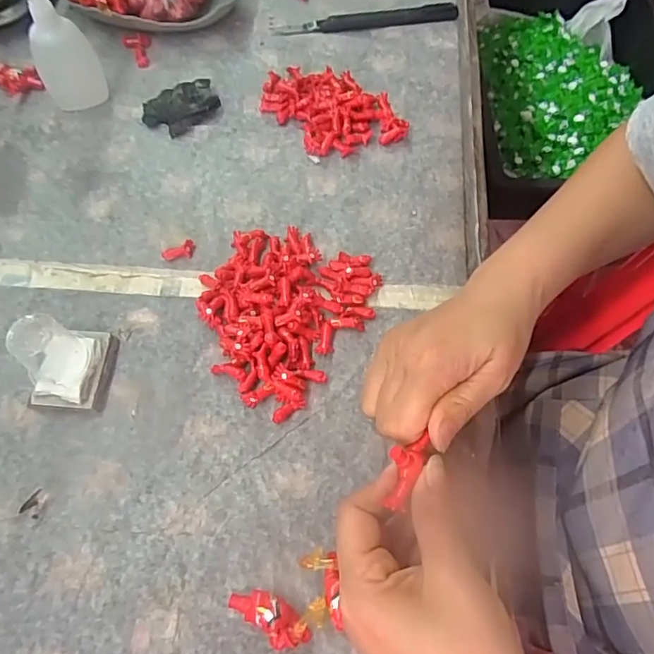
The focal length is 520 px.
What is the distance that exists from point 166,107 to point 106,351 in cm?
21.4

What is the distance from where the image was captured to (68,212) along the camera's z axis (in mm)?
374

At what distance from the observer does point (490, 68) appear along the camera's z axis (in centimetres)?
80.1

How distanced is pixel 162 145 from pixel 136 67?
94 millimetres

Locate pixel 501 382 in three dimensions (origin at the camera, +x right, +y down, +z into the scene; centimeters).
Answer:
(8.9, 2.8, 26.7)

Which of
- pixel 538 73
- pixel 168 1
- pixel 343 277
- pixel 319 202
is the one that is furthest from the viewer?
pixel 538 73

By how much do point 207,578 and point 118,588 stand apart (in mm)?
46

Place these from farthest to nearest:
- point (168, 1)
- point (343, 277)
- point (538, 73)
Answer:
point (538, 73), point (168, 1), point (343, 277)

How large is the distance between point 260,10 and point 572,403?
1.400ft

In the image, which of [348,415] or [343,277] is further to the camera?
[343,277]

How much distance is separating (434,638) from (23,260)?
339 millimetres

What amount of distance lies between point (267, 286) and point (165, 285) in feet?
0.236

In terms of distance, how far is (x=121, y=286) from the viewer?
0.350 metres

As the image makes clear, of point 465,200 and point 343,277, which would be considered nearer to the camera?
point 343,277

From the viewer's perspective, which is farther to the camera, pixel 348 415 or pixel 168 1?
pixel 168 1

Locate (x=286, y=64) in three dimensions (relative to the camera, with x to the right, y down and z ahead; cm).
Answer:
(-3.5, -22.5, 44.9)

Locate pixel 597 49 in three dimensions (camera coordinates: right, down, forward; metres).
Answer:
(0.420, -0.431, 0.827)

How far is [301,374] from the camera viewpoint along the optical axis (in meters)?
0.317

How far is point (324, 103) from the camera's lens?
407 mm

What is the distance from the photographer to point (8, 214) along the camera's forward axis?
0.372 m

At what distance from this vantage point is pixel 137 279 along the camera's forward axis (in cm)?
35.2

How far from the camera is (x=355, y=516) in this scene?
0.770 feet

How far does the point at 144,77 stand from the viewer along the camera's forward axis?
43.8 cm
